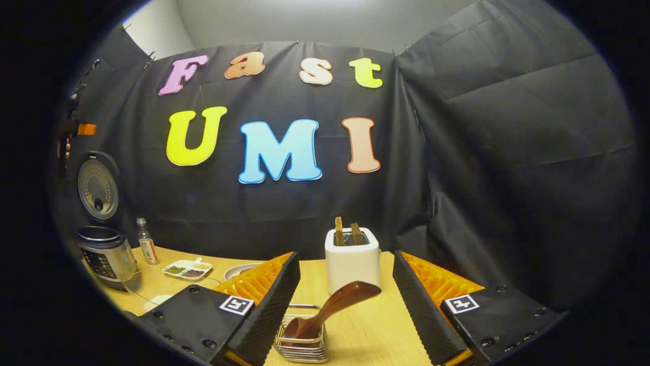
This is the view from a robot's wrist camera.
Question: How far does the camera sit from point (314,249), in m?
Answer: Approx. 0.796 m

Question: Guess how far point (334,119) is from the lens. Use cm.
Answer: Approx. 90.0 cm

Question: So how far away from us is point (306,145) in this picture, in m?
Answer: Approx. 0.846 m

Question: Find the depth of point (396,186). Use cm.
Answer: Approx. 90.3 cm

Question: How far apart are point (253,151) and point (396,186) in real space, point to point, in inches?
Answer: Approx. 27.1 in

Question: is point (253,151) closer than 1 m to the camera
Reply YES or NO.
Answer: YES

